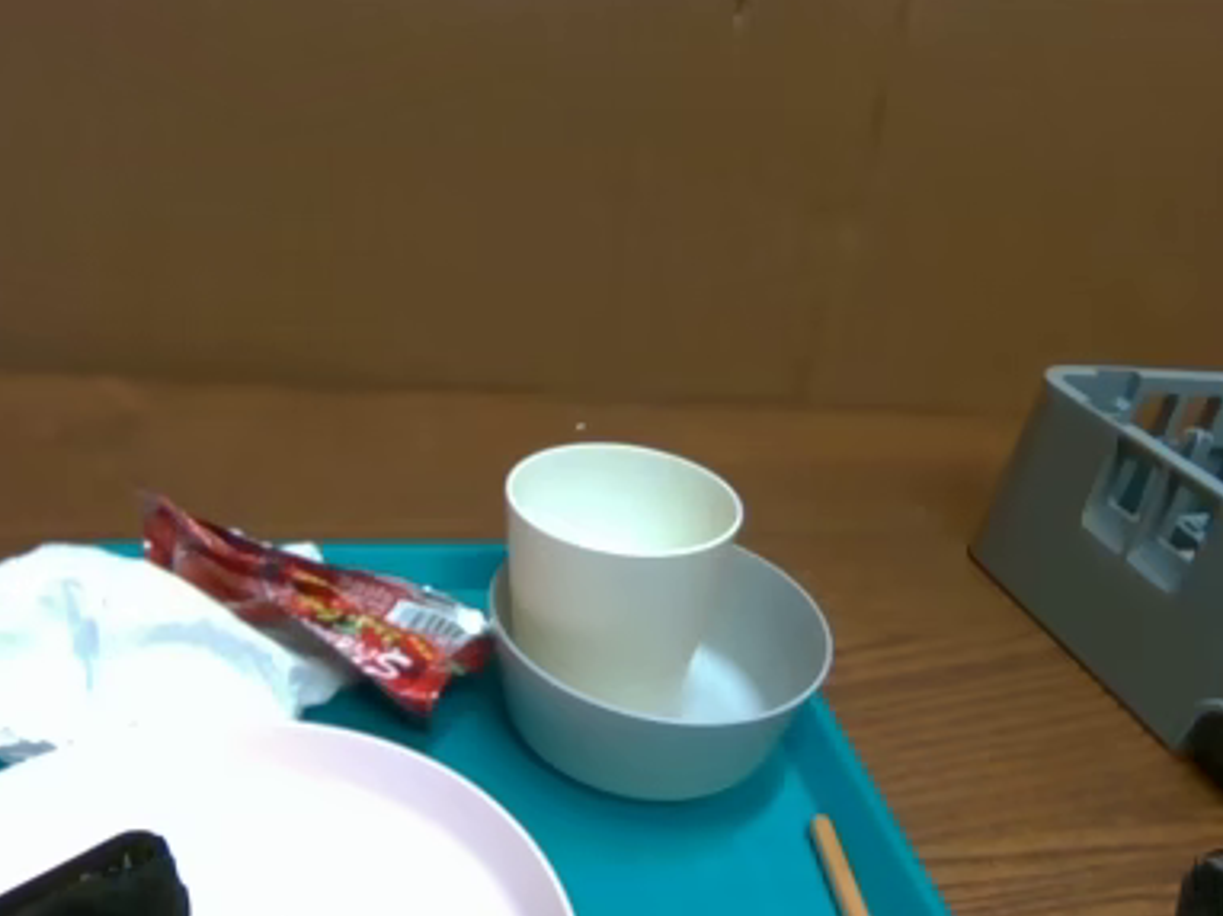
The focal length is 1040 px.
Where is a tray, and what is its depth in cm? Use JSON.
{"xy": [693, 875], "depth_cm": 32.0}
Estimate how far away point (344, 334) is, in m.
0.581
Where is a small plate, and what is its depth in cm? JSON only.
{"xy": [350, 853], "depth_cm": 28.7}
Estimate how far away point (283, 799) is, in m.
0.297
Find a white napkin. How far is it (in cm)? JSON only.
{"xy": [75, 648], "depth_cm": 32.9}
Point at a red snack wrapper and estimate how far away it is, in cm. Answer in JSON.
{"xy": [408, 635], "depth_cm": 34.8}
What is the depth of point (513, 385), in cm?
62.4
